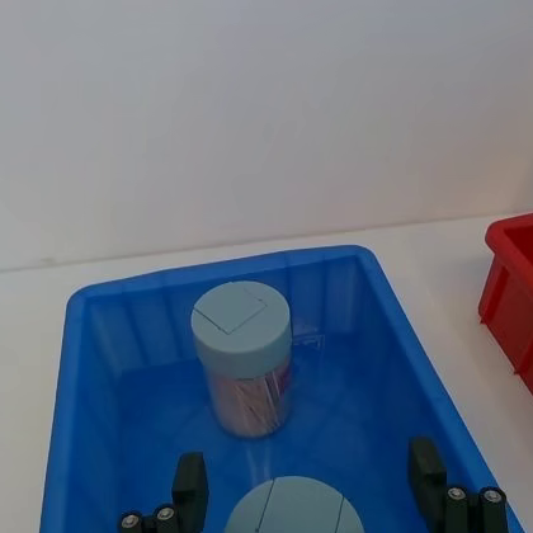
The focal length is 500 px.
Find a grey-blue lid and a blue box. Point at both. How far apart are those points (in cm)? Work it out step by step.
Grey-blue lid: at (240, 317), depth: about 24.5 cm
Blue box: at (133, 409), depth: about 30.3 cm
Difference in the image plane: about 9.1 cm
Depth difference = 30.3 - 24.5 = 5.8 cm
Distance = sqrt(difference in the image plane^2 + depth difference^2) = sqrt(9.1^2 + 5.8^2) = 10.8 cm
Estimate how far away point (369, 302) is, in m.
0.293
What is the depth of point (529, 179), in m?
0.434
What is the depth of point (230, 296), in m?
0.257
